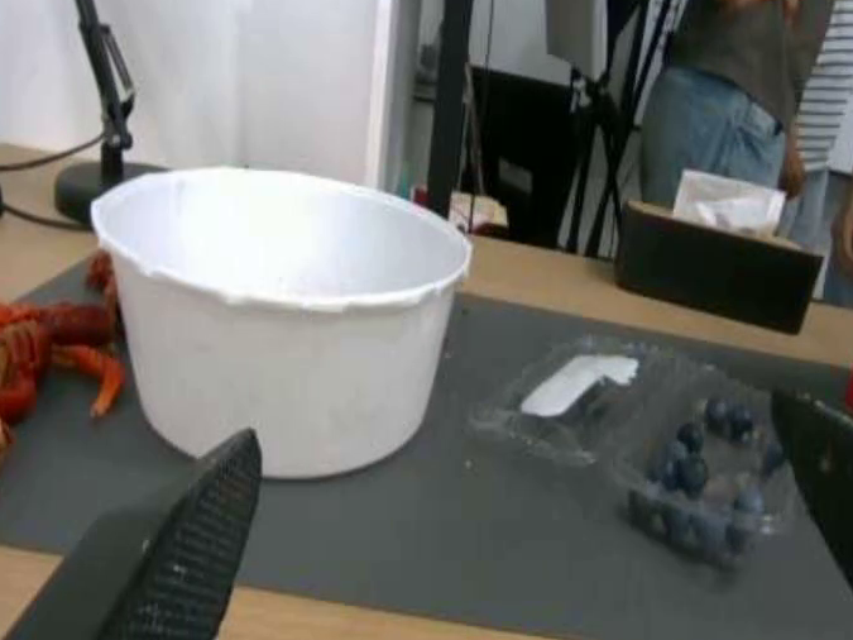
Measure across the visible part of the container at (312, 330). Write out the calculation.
Real size ≈ 17.4 cm
Endpoints: (118, 284), (437, 361)
Size in the image = sqrt((437 - 118)^2 + (361 - 284)^2) = 328 px
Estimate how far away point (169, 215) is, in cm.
41.7
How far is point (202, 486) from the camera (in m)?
0.091
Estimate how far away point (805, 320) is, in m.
0.803
